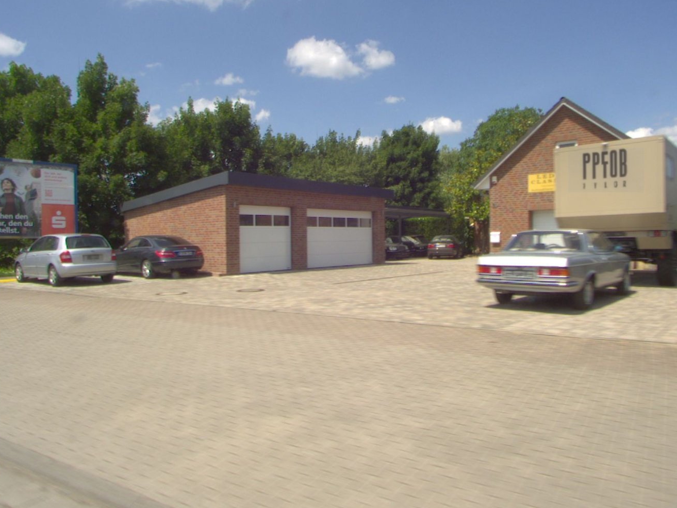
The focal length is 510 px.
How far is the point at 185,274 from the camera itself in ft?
58.9

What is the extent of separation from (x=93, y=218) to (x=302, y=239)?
953 centimetres

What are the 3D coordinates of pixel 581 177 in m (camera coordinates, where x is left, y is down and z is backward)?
(-5.90, -1.80, -12.34)

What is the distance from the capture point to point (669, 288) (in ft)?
40.4

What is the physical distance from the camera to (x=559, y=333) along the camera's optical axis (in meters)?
6.93

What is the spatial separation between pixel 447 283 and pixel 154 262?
9.09m

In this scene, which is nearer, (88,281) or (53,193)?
(88,281)

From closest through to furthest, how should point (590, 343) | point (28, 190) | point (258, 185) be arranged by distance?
point (590, 343) → point (258, 185) → point (28, 190)

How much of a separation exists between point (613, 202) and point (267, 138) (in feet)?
70.4

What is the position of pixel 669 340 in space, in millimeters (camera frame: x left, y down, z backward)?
(-4116, 1027, -6387)

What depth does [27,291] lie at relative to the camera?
42.5ft

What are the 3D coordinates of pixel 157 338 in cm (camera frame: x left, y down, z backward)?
(255, 114, -712)

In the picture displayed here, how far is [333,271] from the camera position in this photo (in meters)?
19.4

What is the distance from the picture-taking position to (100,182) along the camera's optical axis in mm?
22351

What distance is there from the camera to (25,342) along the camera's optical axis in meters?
7.13

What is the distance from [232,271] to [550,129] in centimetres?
1377

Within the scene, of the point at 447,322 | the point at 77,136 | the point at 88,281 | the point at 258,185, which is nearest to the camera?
the point at 447,322

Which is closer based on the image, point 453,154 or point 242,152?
point 242,152

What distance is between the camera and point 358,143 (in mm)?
38285

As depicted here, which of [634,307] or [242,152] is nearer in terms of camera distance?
[634,307]

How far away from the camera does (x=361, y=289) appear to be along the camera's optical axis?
13074 millimetres

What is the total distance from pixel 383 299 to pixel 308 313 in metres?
2.51

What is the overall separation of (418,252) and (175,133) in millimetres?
16568
